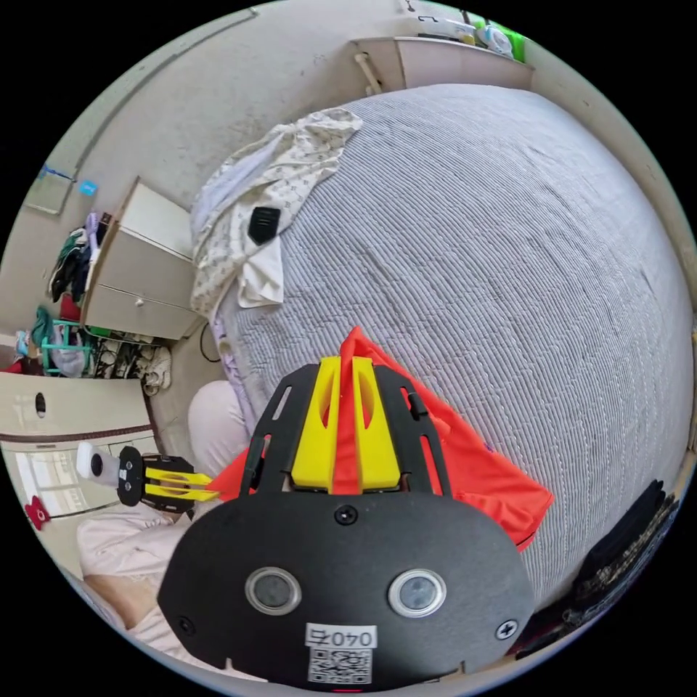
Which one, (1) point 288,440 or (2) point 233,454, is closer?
(1) point 288,440

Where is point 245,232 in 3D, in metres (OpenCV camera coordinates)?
(-0.180, -0.221, 0.302)

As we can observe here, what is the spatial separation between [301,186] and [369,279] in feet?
0.77

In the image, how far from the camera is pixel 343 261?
0.29 m

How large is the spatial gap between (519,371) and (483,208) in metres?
0.26

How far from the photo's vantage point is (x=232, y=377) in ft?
1.17

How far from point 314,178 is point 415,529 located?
46.2cm

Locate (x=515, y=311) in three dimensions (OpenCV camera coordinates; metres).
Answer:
(0.230, -0.059, 0.215)

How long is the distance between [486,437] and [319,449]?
0.814 feet

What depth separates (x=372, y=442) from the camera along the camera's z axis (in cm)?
7.0

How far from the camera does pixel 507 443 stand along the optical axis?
20.2cm

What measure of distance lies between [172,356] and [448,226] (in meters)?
2.01

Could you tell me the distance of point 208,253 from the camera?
0.34 metres

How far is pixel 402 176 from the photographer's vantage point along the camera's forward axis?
0.917 feet

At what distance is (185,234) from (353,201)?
0.95 meters

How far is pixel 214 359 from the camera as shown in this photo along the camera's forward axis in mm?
1198

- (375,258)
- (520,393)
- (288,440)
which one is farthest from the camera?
(375,258)

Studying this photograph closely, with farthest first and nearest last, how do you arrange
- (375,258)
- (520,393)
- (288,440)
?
(375,258) > (520,393) > (288,440)

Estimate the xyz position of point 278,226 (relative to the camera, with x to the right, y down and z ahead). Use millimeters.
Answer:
(-119, -229, 311)

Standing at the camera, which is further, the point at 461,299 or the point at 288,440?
the point at 461,299

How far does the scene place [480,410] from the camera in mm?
219

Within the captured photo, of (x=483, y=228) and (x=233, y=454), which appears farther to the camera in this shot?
(x=233, y=454)

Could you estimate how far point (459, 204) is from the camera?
0.25 meters
